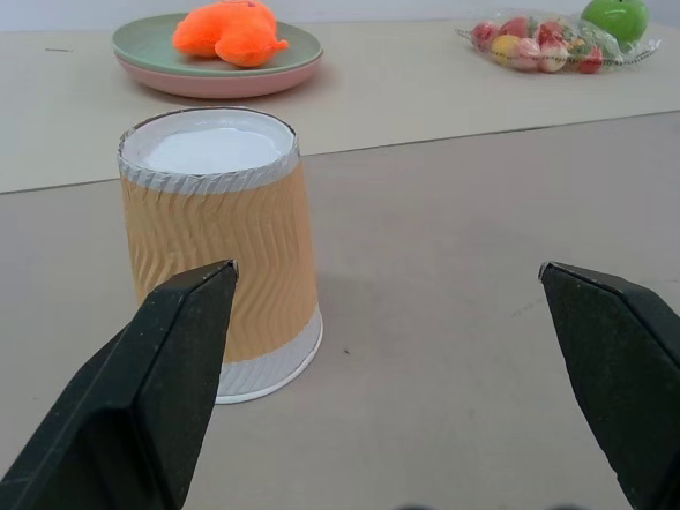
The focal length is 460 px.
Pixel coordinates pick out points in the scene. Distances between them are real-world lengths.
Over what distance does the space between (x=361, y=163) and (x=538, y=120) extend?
0.606 ft

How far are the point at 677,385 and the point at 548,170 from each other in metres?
0.29

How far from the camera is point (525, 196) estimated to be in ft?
0.96

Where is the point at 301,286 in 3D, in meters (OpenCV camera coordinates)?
(-0.014, 0.012, 0.170)

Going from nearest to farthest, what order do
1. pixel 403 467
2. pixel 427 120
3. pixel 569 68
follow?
pixel 403 467, pixel 427 120, pixel 569 68

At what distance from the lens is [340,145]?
1.115 ft

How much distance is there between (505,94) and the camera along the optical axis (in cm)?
44.7

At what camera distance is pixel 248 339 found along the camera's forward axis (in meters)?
0.16

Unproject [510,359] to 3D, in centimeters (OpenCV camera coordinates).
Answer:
(7.1, 4.4, 18.9)

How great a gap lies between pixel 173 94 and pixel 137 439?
39.6 cm

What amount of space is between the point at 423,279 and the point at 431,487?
10.3 cm

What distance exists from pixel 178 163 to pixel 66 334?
0.10m

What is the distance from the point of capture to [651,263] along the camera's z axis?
0.795ft

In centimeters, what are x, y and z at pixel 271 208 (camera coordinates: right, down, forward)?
(-2.1, -1.5, 14.3)

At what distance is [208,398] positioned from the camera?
84 mm

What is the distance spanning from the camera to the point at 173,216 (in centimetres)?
13.5

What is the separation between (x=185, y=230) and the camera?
0.14 m

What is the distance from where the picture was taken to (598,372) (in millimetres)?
79

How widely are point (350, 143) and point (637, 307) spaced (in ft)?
0.95

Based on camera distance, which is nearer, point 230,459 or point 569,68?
point 230,459

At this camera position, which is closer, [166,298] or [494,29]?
[166,298]

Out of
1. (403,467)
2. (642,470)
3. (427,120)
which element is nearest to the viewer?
(642,470)

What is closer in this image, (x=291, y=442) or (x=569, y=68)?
(x=291, y=442)
